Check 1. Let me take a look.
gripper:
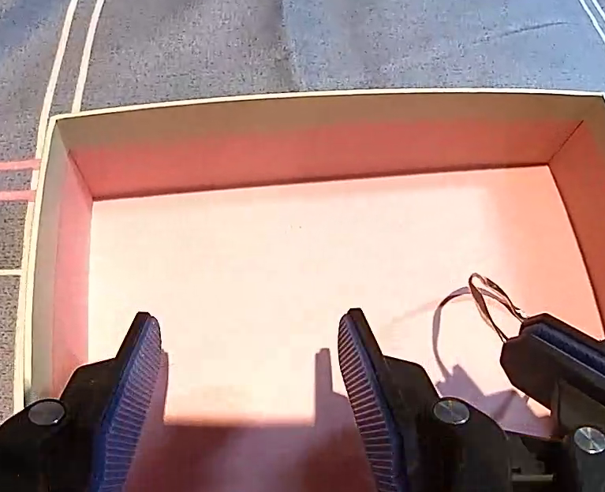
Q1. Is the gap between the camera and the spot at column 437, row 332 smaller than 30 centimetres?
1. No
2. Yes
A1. 2. Yes

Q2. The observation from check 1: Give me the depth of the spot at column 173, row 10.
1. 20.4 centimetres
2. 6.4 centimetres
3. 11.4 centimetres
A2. 1. 20.4 centimetres

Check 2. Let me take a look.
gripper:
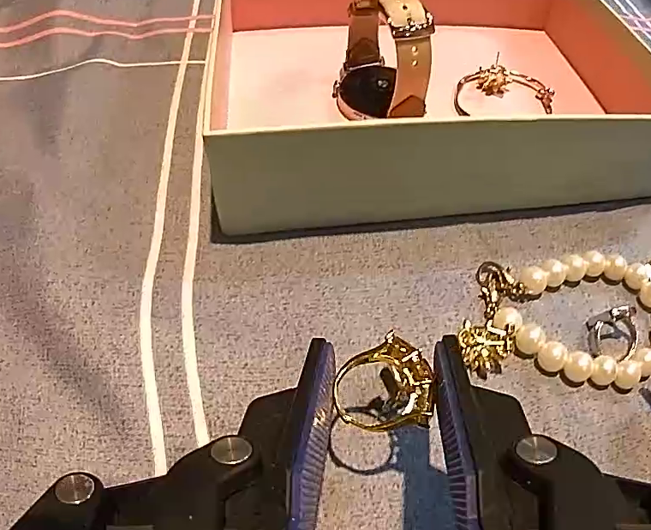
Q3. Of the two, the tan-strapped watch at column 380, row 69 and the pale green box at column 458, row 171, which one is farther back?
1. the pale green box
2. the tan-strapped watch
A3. 2. the tan-strapped watch

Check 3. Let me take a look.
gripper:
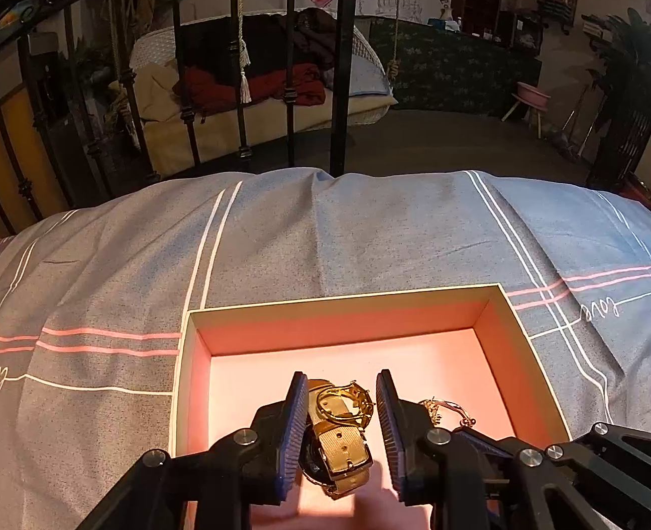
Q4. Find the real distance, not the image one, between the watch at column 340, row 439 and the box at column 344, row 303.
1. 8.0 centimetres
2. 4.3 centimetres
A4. 1. 8.0 centimetres

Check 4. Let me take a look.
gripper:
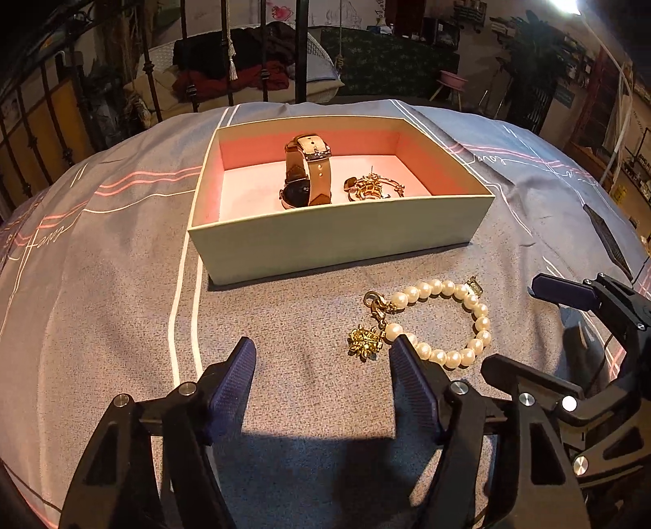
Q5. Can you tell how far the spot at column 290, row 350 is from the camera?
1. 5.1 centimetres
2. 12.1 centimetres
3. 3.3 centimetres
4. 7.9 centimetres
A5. 2. 12.1 centimetres

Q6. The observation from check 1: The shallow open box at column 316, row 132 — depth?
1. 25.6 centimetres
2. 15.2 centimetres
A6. 2. 15.2 centimetres

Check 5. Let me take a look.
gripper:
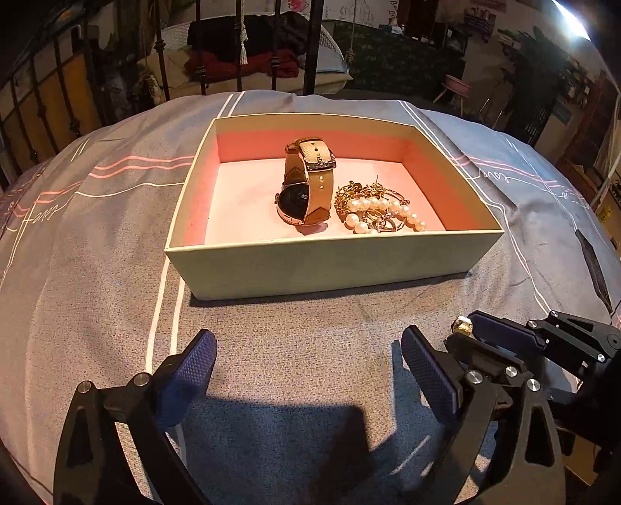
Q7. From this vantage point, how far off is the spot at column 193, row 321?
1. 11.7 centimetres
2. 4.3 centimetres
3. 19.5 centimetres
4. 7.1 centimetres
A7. 1. 11.7 centimetres

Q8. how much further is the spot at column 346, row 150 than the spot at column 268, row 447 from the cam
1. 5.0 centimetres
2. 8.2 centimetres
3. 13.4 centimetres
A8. 3. 13.4 centimetres

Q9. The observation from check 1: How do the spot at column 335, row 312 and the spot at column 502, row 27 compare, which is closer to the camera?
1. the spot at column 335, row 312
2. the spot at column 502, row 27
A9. 1. the spot at column 335, row 312

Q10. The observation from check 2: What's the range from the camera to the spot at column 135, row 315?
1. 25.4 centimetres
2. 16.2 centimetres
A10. 2. 16.2 centimetres

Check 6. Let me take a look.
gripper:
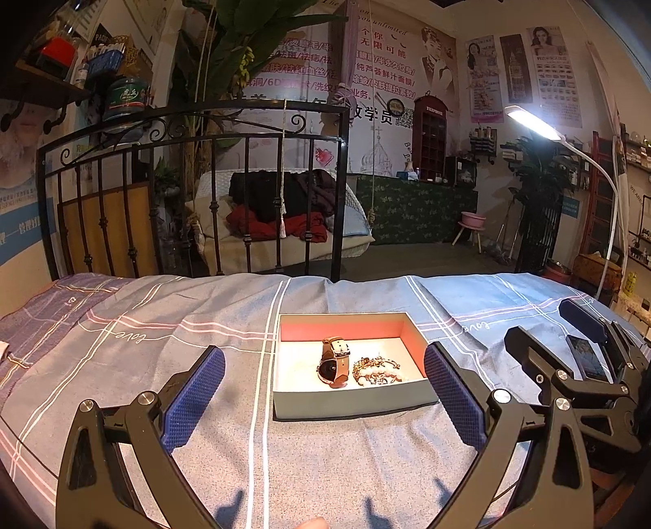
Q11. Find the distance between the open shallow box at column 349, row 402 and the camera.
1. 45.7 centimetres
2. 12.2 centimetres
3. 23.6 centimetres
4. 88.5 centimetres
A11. 3. 23.6 centimetres

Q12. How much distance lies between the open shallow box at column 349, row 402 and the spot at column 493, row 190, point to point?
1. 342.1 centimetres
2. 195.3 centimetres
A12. 1. 342.1 centimetres

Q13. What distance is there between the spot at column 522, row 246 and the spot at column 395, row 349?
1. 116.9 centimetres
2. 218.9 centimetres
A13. 2. 218.9 centimetres

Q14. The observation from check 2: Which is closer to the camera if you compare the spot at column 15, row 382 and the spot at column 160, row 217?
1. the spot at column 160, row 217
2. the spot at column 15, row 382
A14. 2. the spot at column 15, row 382

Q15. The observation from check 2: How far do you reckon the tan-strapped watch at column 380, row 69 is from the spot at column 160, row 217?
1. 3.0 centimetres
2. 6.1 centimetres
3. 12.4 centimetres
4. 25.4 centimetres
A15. 3. 12.4 centimetres

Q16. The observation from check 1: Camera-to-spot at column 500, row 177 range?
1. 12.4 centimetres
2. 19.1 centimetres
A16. 2. 19.1 centimetres

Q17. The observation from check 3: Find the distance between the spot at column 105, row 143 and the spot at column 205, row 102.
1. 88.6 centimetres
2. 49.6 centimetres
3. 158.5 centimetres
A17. 1. 88.6 centimetres

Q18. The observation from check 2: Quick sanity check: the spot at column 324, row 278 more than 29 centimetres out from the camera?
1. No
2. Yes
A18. 1. No

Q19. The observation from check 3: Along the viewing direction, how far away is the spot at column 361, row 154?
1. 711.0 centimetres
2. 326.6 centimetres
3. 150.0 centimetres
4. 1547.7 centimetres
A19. 3. 150.0 centimetres

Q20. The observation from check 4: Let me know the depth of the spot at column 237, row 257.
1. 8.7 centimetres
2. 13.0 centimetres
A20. 2. 13.0 centimetres

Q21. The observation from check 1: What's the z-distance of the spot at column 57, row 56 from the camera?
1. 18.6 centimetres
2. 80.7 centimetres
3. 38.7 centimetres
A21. 1. 18.6 centimetres

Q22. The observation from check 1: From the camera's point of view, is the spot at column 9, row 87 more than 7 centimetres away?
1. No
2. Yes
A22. 2. Yes

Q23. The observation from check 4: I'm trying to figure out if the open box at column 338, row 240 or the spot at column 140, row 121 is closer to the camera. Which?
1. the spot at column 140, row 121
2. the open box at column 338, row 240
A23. 2. the open box at column 338, row 240

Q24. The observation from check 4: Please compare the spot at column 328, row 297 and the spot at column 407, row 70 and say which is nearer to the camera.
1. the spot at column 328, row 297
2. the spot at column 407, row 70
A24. 1. the spot at column 328, row 297

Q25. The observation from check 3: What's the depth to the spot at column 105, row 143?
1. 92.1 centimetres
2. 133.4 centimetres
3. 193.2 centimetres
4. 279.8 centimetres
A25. 2. 133.4 centimetres

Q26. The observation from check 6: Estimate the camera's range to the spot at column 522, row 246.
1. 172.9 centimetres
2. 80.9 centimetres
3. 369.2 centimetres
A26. 1. 172.9 centimetres

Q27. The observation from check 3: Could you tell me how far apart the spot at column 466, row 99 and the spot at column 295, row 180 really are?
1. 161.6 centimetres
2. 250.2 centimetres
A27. 2. 250.2 centimetres

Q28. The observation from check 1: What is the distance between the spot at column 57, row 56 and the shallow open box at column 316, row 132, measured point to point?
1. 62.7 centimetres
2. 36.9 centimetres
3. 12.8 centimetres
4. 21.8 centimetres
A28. 3. 12.8 centimetres

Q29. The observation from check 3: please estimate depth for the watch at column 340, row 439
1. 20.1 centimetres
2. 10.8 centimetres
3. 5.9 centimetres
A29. 2. 10.8 centimetres

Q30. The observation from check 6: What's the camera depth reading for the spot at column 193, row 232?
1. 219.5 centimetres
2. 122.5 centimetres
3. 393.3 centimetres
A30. 2. 122.5 centimetres

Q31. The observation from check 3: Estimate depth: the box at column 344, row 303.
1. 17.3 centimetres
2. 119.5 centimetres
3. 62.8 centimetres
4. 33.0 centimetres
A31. 1. 17.3 centimetres

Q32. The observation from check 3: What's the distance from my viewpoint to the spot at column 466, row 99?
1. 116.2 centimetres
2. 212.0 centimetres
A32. 2. 212.0 centimetres

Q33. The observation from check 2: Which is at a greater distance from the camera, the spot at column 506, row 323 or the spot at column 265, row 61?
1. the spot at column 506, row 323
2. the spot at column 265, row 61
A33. 2. the spot at column 265, row 61

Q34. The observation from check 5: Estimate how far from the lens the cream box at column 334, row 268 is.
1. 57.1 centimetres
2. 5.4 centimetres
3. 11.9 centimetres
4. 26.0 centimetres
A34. 3. 11.9 centimetres

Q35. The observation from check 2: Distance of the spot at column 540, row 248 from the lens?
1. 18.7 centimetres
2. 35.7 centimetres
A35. 1. 18.7 centimetres

